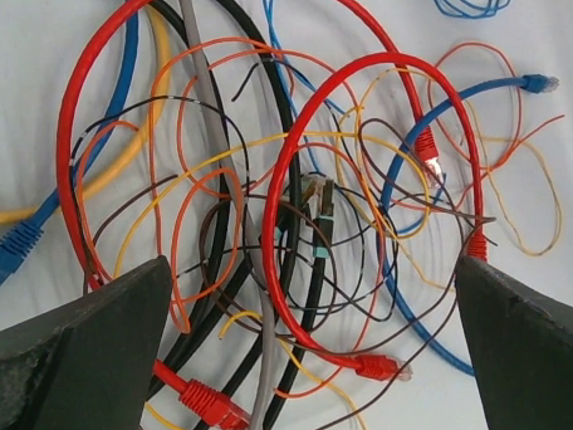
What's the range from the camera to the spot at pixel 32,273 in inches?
That's 8.8 in.

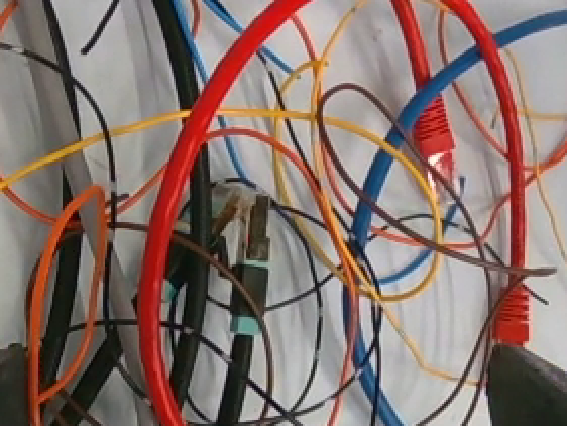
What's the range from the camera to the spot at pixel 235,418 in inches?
That's 9.3 in.

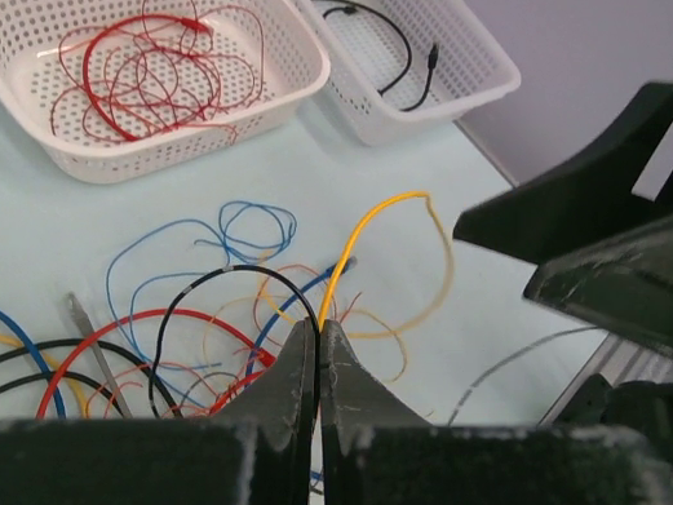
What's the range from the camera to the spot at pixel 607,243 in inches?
That's 6.8 in.

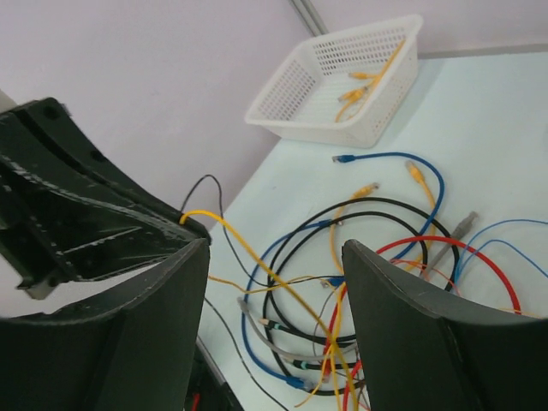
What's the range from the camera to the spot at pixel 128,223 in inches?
That's 7.3 in.

